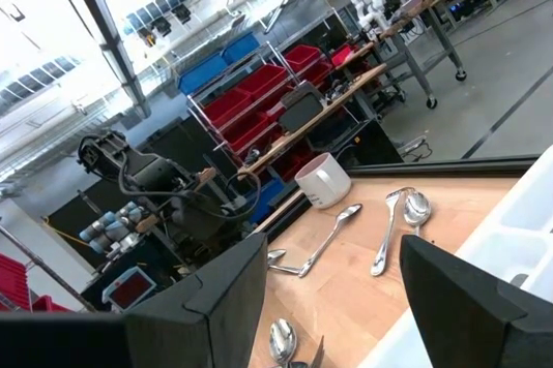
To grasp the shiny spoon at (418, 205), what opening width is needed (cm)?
Maybe 3.6 cm.
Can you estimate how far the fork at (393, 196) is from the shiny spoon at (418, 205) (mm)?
roughly 67 mm
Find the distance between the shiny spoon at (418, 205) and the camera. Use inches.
It's about 17.8 in away.
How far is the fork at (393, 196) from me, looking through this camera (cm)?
About 51.6 cm from the camera.
